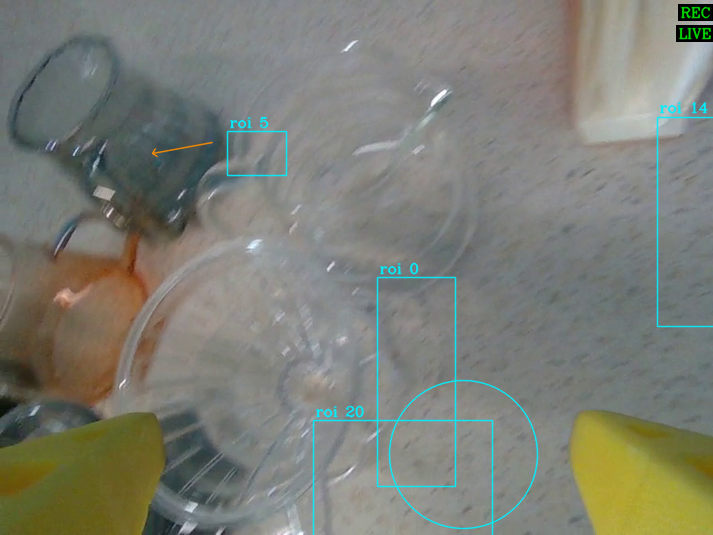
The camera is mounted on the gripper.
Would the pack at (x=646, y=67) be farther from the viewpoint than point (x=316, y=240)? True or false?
false
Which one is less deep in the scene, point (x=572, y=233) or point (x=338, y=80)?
point (x=572, y=233)
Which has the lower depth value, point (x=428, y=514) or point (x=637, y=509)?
point (x=637, y=509)
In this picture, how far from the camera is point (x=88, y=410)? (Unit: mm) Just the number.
188
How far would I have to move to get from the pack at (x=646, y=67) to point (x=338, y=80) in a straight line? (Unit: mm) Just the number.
187
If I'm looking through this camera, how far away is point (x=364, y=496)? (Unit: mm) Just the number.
212
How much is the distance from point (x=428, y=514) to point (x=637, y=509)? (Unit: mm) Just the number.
148
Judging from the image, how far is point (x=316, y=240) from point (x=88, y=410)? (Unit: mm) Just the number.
146
